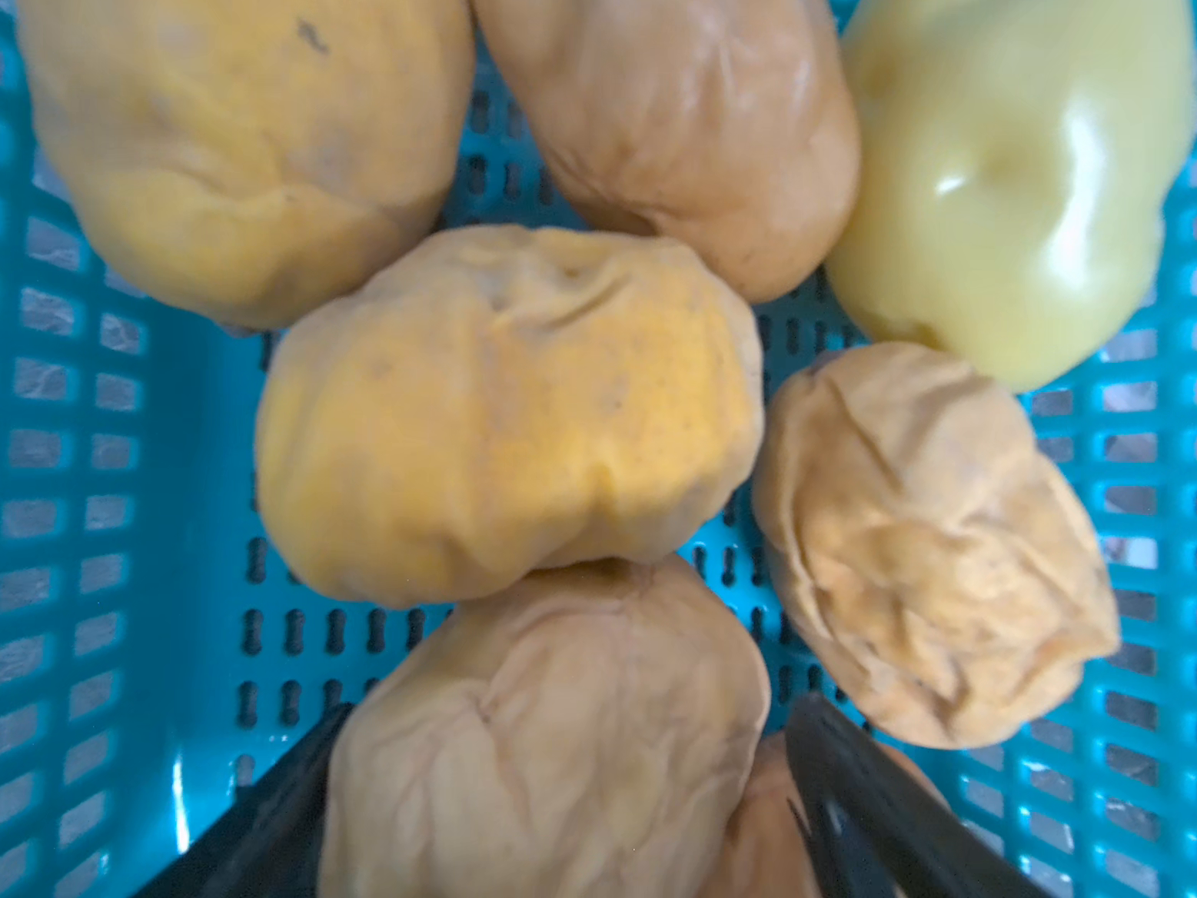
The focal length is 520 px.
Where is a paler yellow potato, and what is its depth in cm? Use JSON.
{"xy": [512, 409], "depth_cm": 6.5}
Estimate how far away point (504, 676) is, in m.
0.070
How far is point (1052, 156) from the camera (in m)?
0.091
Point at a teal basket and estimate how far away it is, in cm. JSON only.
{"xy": [92, 656], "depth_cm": 9.7}
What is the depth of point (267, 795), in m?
0.071
